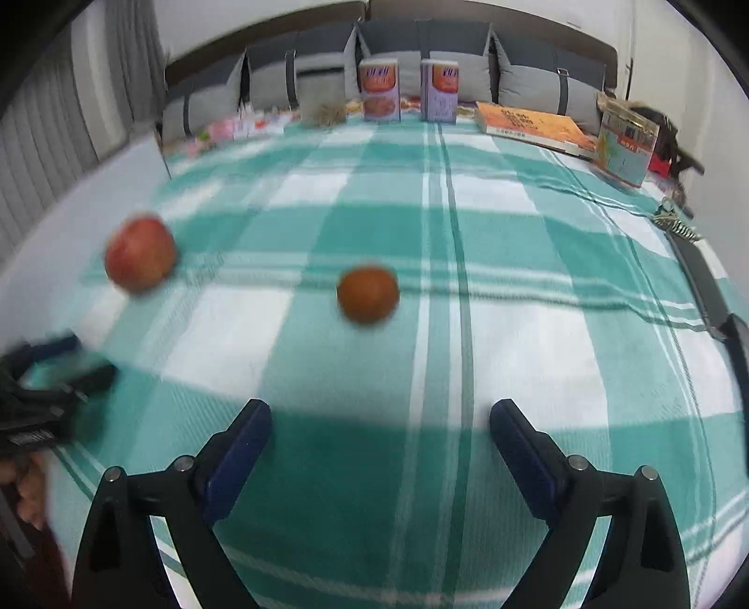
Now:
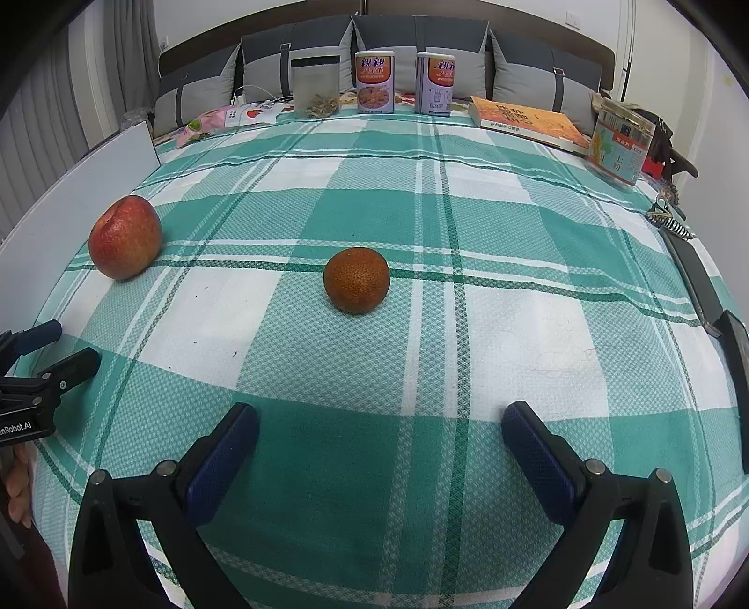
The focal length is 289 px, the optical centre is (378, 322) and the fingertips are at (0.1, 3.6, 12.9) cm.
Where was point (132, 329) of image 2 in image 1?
[150, 342]
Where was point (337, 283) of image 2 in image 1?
[348, 298]
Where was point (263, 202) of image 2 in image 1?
[274, 217]
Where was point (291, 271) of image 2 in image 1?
[304, 285]
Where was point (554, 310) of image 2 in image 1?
[556, 322]
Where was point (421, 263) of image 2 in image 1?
[428, 277]
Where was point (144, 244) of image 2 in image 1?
[159, 261]
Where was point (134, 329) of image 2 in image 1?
[152, 342]
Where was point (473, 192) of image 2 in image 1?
[479, 204]
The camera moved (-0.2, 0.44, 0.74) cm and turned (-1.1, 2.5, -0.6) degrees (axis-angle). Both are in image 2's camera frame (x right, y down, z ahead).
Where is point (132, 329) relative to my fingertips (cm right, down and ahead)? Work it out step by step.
Match in image 1: (150, 342)
Lens distortion: too large to triangulate
Estimated depth: about 13.6 cm
Right of the camera: about -16.0 cm
Down from the camera: about 0.4 cm
From the fingertips = (right, down, depth) - fingertips = (-16.0, 0.4, 13.6) - (0.1, 3.6, 12.9) = (-16.1, -3.2, 0.7) cm
Would the fingertips close on that exact spot? no
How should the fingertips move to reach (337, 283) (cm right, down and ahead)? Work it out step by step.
Match in image 1: (348, 298)
Lens distortion: small
Corrected for the turn = (348, 298) rotated by (1.1, -2.5, 0.6) degrees = (335, 292)
Parallax in y = 292 - 283 = 9 px, too small to triangulate
Estimated depth: about 12.7 cm
Right of the camera = (x - centre x) * depth / focal length = (337 - 378) * 12.7 / 289 = -1.8 cm
Down from the camera = (y - centre y) * depth / focal length = (283 - 322) * 12.7 / 289 = -1.7 cm
From the fingertips = (right, down, depth) - fingertips = (-1.8, -1.7, 12.7) - (0.1, 3.6, 12.9) = (-1.9, -5.3, -0.2) cm
Would the fingertips close on that exact spot? no
